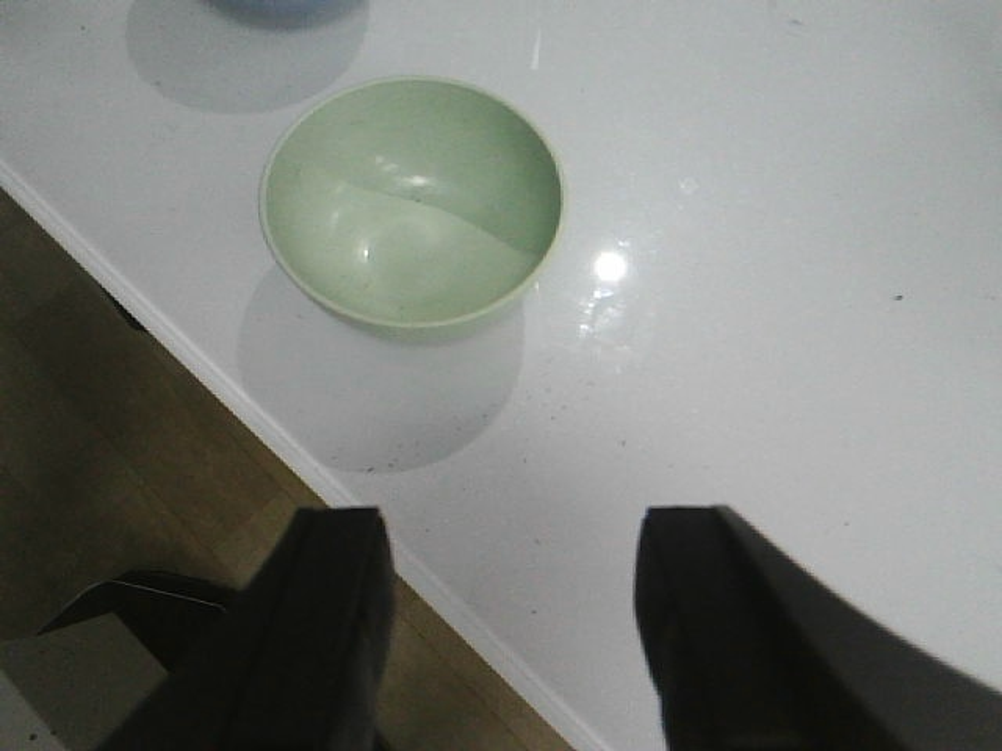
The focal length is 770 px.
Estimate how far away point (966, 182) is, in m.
0.432
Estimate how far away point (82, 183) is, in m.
0.400
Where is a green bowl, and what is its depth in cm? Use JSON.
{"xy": [412, 188], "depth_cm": 40.5}
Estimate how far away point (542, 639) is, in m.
0.321
